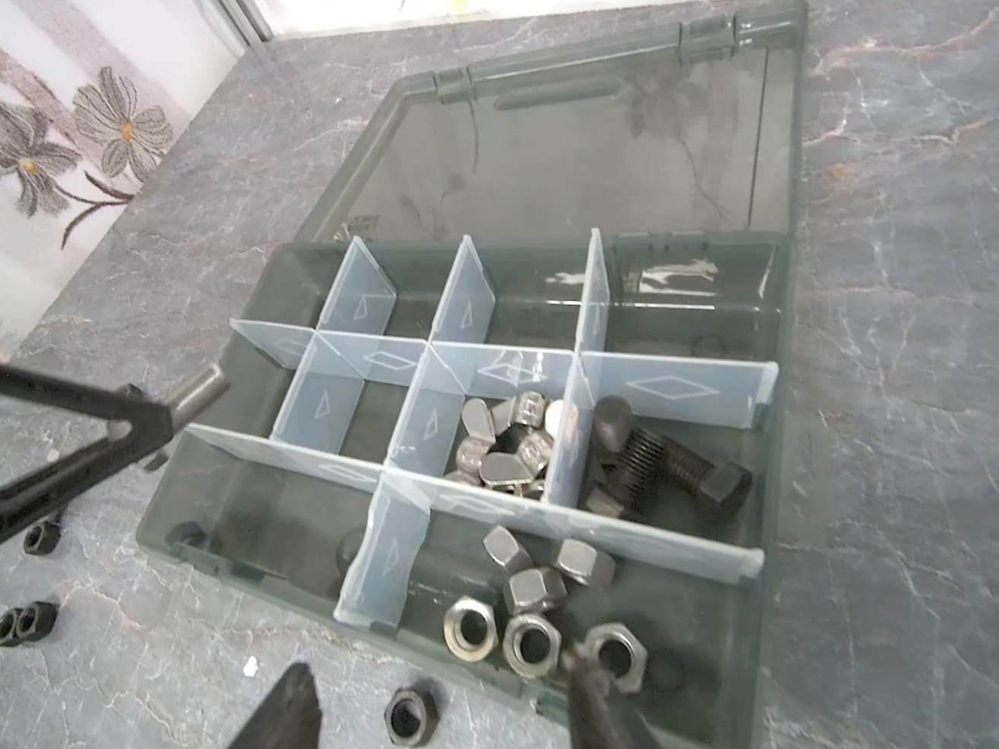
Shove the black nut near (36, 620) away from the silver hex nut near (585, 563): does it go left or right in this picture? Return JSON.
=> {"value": "left"}
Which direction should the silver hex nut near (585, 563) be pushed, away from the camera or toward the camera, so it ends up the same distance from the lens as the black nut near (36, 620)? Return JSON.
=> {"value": "away from the camera"}
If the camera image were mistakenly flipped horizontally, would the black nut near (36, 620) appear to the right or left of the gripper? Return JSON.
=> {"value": "right"}
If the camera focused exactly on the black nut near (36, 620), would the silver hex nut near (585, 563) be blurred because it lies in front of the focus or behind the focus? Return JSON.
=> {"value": "in front of the focus"}
